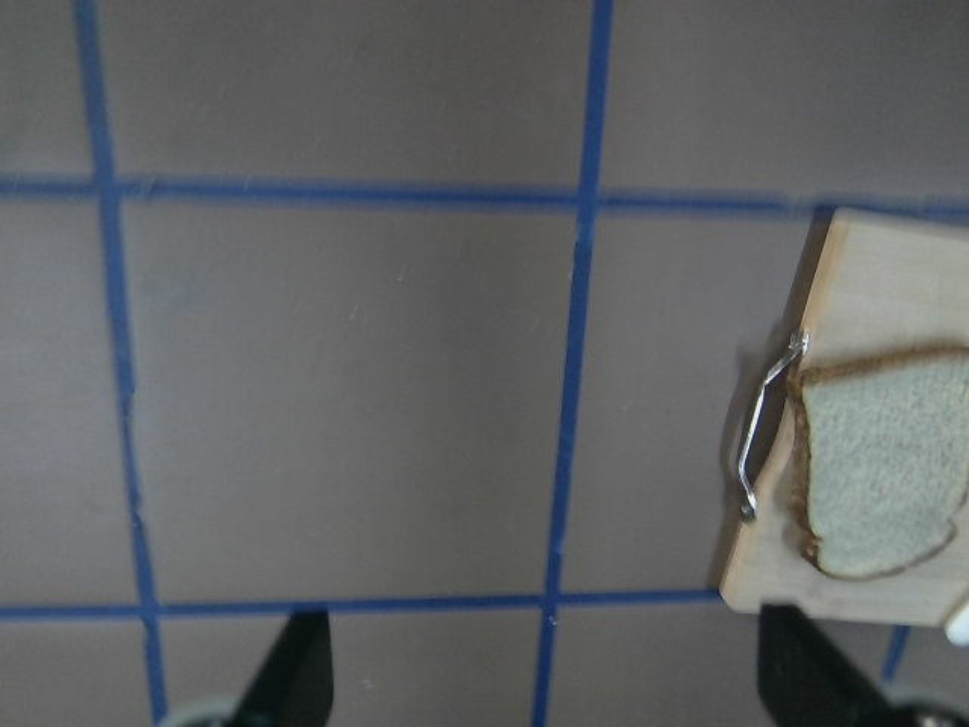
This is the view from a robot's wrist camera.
Operator: What's the image-vertical offset of the wooden cutting board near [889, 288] from the gripper's line in the wrist camera? Answer in inches.
Robot: Nudge it 2.9 inches up.
Operator: Side offset from my fingertips to the bread? Answer in inches.
Robot: I'd say 8.5 inches to the right.
Operator: Along the direction of approach, how far does the wooden cutting board lie ahead of the tips? Answer in inches.
Robot: 9.5 inches forward.
